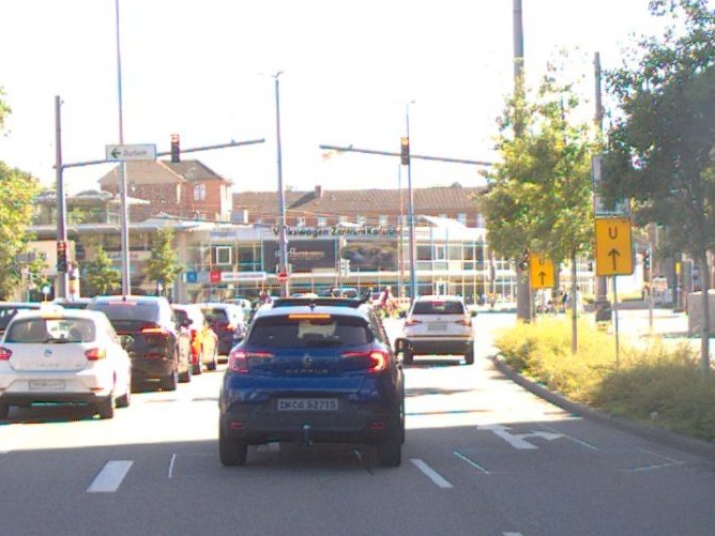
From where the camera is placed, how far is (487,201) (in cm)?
4318

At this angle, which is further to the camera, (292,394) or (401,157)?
(401,157)

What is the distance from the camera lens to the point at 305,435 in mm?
16273

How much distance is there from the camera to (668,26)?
21617 mm

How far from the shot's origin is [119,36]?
59.4 m

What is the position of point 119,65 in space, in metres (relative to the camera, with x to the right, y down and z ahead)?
(-8.04, -6.52, 59.37)

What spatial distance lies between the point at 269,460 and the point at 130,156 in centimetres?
3546

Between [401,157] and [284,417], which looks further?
[401,157]

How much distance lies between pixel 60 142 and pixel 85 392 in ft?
96.4

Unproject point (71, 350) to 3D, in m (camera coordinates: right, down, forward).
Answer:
(-3.85, 1.06, 23.62)

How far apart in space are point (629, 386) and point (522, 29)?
1204 inches

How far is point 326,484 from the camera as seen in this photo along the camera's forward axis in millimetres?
15259

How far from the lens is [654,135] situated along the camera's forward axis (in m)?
20.1

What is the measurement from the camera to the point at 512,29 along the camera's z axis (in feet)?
173

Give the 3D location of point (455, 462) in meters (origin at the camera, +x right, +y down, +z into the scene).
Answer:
(0.98, 1.85, 17.18)

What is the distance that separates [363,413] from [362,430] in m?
0.16

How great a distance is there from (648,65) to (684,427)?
165 inches

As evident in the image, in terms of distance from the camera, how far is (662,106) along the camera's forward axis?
19.8 m

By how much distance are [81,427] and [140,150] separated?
1196 inches

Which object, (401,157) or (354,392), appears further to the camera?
(401,157)

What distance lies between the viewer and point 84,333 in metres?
24.0
